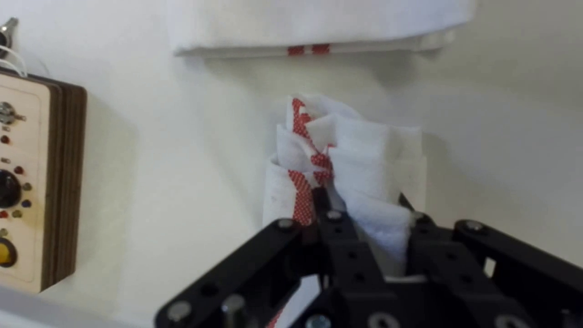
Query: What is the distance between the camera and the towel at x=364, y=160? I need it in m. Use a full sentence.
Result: In this image, the depth of the towel at x=364, y=160 is roughly 0.14 m.
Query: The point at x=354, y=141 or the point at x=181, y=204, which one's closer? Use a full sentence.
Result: From the camera's viewpoint, the closer of the point at x=181, y=204 and the point at x=354, y=141 is the point at x=354, y=141.
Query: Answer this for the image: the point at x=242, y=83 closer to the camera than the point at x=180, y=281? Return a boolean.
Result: true
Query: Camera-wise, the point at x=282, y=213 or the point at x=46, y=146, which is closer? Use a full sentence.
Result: Between the point at x=46, y=146 and the point at x=282, y=213, the nearer to the camera turns out to be the point at x=282, y=213.
